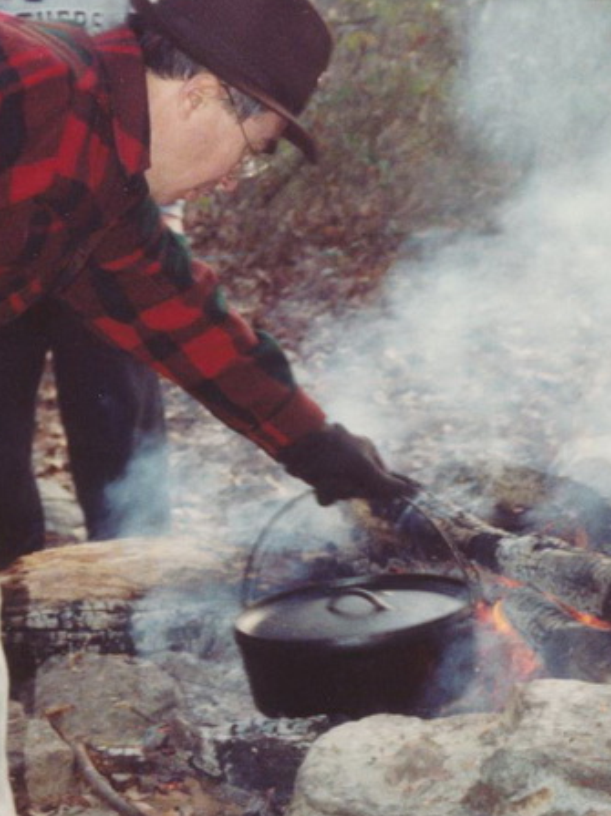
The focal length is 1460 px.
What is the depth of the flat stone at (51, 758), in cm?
414.1
